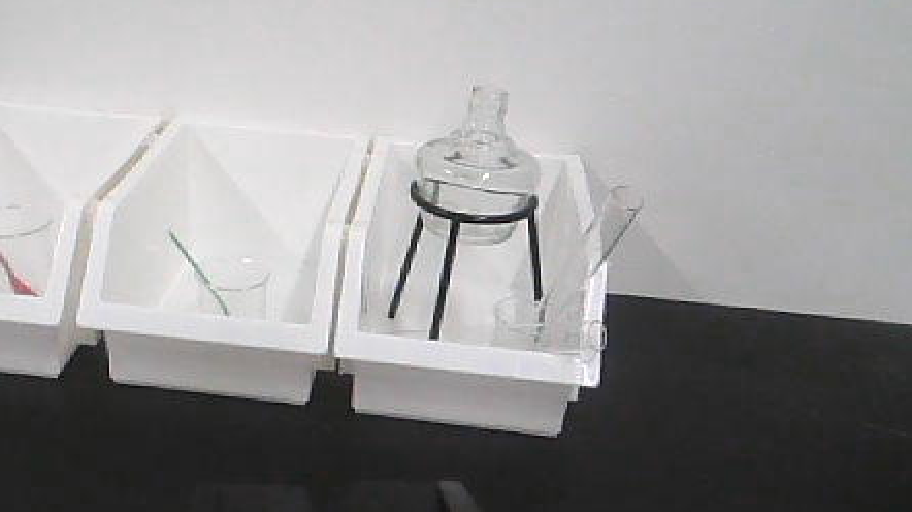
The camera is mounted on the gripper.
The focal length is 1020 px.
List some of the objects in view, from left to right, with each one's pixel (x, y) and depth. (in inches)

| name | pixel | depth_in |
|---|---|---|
| white plastic bin | [279, 199] | 30.9 |
| white plastic bin | [461, 378] | 23.6 |
| glass flask | [477, 168] | 24.1 |

